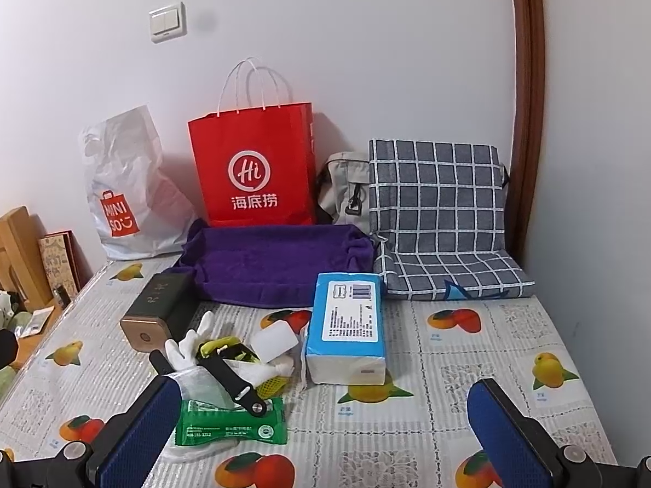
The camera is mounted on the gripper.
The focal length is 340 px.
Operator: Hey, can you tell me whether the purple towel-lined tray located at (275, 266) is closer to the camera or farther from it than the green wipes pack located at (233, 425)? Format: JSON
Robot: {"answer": "farther"}
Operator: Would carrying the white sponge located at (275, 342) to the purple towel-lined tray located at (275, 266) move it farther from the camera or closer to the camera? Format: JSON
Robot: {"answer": "farther"}
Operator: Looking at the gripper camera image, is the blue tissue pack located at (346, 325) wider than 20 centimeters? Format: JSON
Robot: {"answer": false}
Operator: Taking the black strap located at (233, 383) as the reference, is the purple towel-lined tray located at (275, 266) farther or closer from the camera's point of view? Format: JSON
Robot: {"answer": "farther"}
